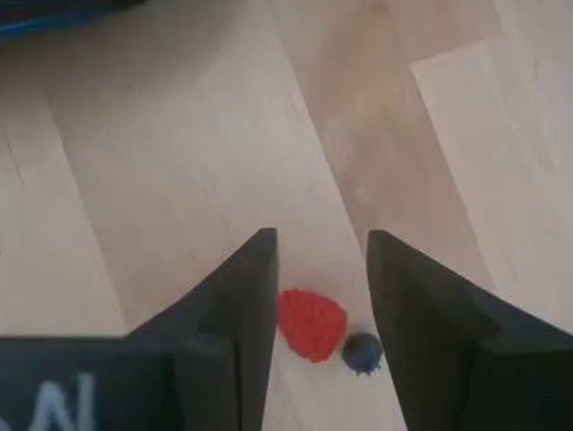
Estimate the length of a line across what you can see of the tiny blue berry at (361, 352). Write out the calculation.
Physical size ~ 1.5 cm
Edge pixels: (361, 332), (361, 373)
Size in the image = 373 - 332 = 41 px
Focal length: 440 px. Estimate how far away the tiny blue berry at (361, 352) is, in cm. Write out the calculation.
Distance = focal length * physical size / size in the image = 440 * 1.5 / 41 = 16.1 cm
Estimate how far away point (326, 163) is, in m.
0.176
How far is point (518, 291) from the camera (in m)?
0.182
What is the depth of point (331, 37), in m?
0.181
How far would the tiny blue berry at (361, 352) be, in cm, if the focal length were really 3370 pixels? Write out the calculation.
Distance = focal length * physical size / size in the image = 3370 * 1.5 / 41 = 123.3 cm
